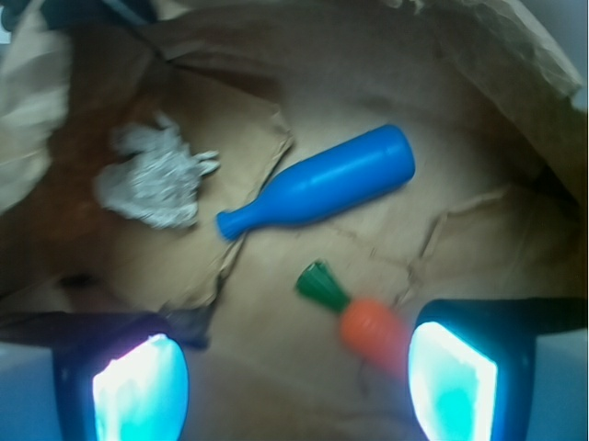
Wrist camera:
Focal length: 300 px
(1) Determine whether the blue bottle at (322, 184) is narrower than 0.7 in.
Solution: No.
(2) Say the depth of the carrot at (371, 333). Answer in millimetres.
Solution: 160 mm.
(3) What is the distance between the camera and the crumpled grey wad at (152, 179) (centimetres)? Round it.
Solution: 16 cm.
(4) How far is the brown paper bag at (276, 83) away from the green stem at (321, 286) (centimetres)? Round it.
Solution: 12 cm.
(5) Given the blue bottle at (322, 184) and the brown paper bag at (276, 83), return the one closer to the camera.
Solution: The blue bottle.
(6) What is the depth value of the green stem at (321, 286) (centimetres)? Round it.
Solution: 17 cm.
